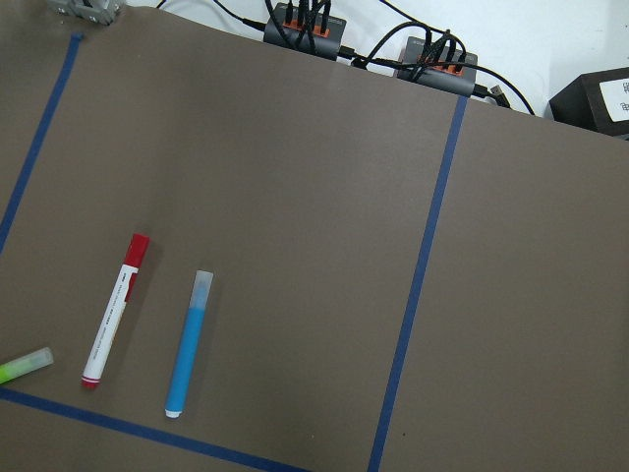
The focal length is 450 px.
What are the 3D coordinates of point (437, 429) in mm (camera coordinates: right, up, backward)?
(115, -183, -425)

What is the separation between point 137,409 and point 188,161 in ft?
0.784

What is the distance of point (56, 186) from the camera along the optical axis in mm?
443

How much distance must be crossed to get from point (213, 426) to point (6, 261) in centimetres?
25.1

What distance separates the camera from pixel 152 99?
462mm

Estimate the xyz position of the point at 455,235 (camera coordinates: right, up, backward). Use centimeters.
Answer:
(14.1, -0.1, -45.7)

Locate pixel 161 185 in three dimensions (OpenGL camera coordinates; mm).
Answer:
(-152, 49, -449)

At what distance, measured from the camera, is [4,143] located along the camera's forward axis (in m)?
0.447

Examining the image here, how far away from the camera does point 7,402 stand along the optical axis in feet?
1.344

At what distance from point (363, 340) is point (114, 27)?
1.344 feet

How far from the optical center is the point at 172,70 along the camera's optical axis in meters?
0.468

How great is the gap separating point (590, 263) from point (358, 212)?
0.241 m

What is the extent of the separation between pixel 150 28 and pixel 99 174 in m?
0.164

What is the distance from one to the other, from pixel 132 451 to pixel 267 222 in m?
0.243

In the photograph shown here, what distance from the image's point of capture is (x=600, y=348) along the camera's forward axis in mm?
446

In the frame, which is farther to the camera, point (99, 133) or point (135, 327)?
point (99, 133)

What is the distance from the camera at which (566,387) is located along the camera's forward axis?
17.25 inches

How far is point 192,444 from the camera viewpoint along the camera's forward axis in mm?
412

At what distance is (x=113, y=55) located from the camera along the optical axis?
0.467 metres

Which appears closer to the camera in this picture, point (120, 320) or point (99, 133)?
point (120, 320)
